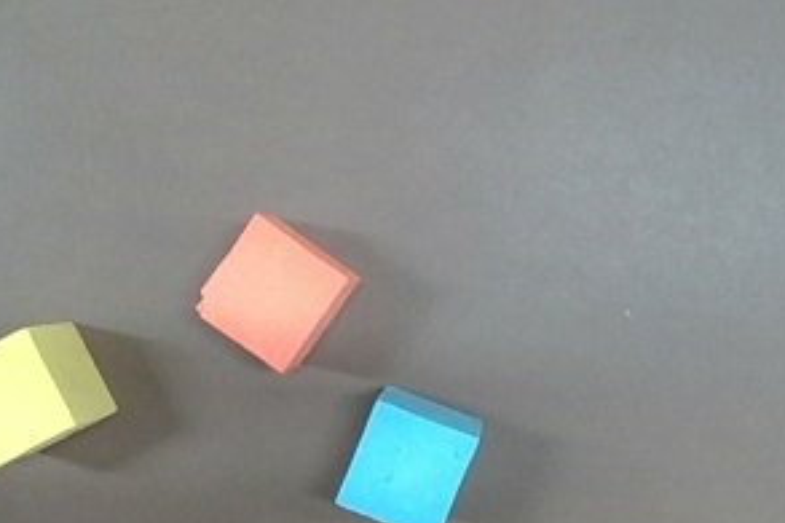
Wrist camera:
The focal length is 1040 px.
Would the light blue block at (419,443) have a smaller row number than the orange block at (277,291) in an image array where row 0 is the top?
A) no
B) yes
A
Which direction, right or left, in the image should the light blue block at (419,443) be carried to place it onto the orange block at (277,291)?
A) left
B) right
A
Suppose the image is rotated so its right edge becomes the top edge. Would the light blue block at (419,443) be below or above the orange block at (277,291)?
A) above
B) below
A
